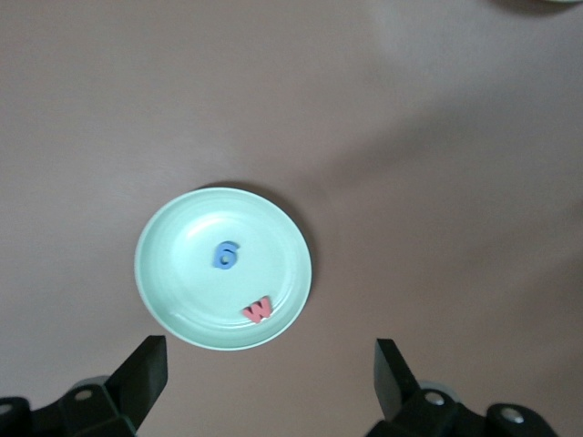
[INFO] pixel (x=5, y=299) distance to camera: 0.43 m
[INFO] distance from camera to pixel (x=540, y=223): 0.42 m
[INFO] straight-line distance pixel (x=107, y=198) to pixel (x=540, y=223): 0.51 m
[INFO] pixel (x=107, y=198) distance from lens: 0.40 m
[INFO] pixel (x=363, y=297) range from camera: 0.44 m
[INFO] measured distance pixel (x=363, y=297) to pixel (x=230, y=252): 0.17 m
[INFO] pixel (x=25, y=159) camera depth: 0.39 m
